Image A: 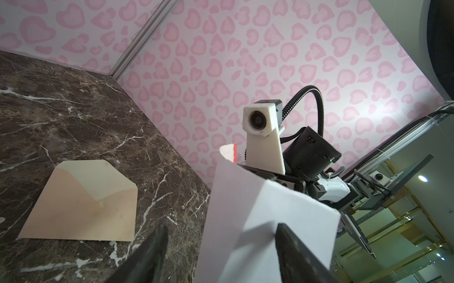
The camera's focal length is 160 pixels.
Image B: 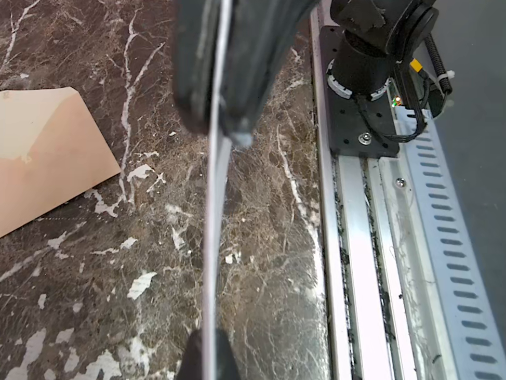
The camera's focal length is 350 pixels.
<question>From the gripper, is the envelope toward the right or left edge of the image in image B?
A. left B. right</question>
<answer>A</answer>
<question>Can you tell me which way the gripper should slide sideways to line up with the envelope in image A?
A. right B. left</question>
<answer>B</answer>
